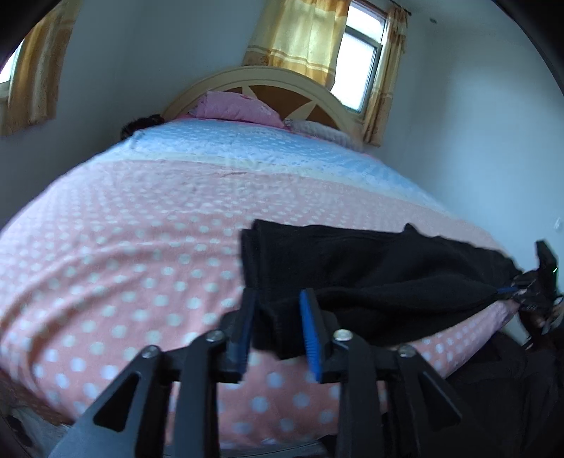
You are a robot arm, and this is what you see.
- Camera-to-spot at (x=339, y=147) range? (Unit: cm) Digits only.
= 141.1
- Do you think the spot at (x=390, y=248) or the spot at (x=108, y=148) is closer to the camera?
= spot at (x=390, y=248)
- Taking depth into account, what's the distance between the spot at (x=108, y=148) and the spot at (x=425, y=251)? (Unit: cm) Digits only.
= 212.7
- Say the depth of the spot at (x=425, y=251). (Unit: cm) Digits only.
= 22.7
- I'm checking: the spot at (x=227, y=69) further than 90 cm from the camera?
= Yes.
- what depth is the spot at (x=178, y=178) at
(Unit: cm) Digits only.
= 30.3
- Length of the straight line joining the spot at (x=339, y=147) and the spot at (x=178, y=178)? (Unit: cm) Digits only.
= 139.5
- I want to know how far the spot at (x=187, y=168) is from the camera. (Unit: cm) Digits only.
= 34.9
